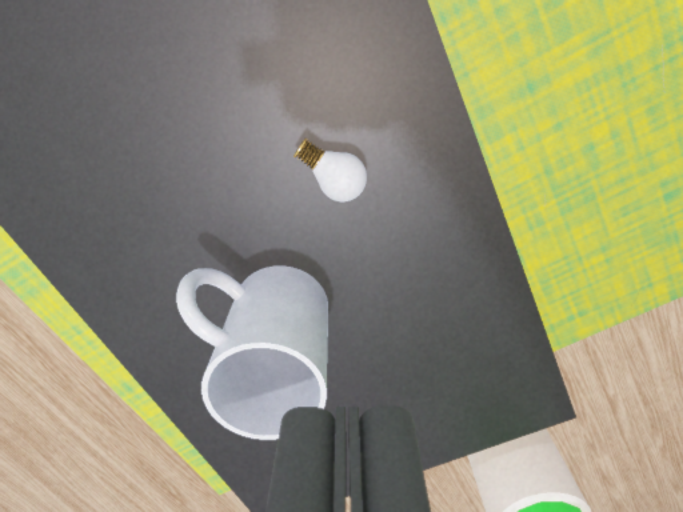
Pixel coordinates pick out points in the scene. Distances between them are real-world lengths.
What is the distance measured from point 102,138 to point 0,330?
1.160m

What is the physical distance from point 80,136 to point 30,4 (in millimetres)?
72

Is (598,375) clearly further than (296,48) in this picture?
Yes

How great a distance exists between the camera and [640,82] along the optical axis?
268 mm

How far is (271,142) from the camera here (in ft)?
0.914

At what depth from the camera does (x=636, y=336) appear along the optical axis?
46.42 inches

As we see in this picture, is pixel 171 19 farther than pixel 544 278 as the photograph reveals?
No

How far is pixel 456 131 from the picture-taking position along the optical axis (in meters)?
0.277

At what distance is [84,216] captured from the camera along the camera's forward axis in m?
0.297

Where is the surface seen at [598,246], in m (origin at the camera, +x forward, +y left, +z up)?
(0.312, -0.179, 0.007)

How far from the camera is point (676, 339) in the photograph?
1184 mm

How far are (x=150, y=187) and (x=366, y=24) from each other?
166mm

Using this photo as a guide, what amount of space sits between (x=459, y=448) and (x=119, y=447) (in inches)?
49.75

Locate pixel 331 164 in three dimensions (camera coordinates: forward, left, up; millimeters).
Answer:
(260, 6, 53)

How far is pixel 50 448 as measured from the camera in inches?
51.98

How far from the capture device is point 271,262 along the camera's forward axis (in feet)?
1.027

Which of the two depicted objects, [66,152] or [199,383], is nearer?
[66,152]
